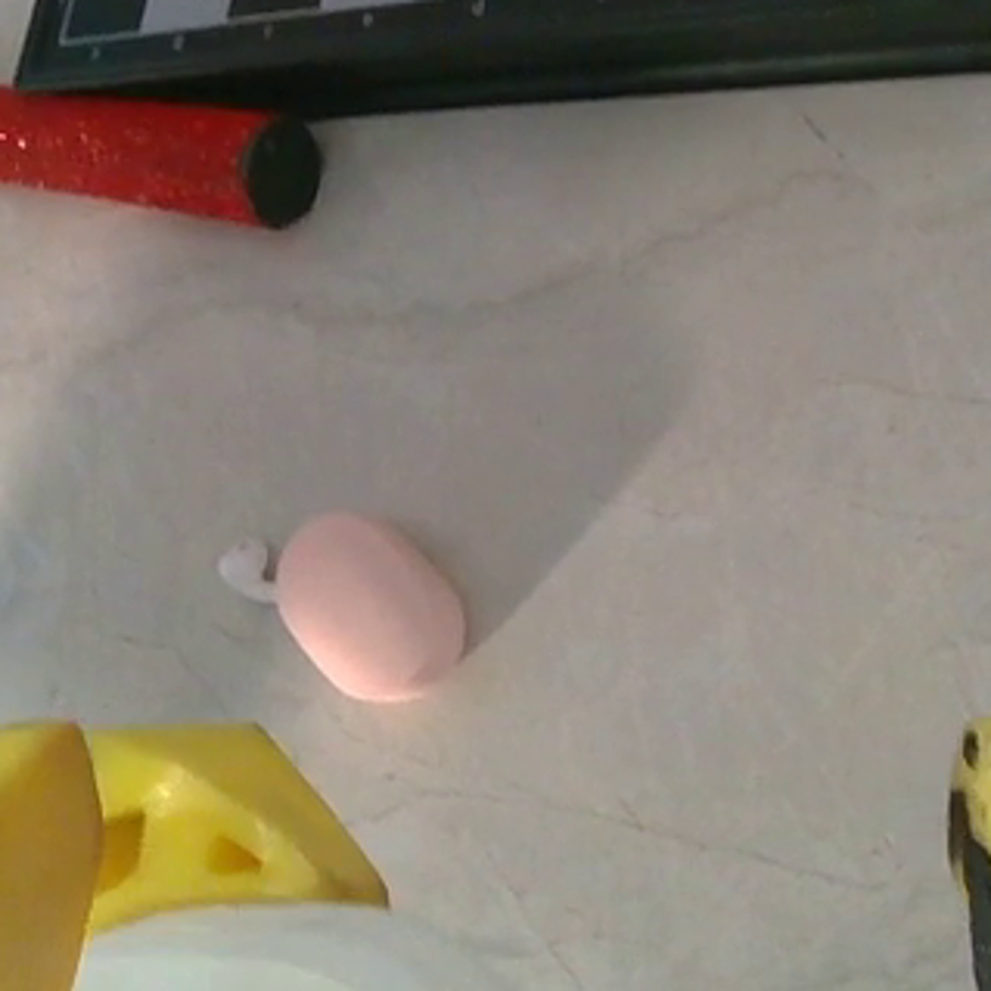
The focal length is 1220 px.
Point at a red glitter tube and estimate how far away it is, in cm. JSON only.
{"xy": [200, 163], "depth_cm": 39.9}
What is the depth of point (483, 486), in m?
0.361
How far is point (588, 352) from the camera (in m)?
0.357
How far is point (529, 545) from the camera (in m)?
0.349
